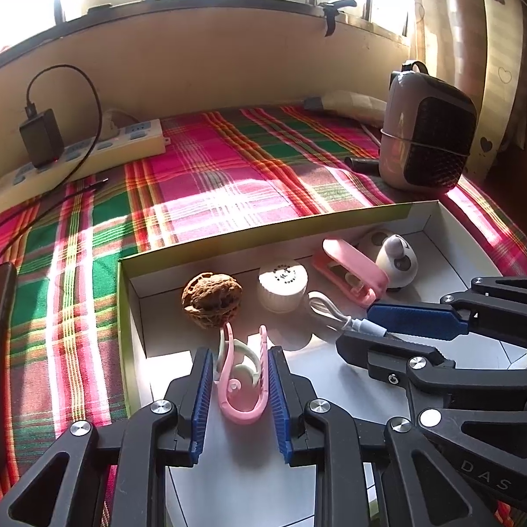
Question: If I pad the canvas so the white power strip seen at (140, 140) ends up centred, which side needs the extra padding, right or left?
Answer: Left.

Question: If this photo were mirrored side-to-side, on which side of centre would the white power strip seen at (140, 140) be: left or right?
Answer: Right.

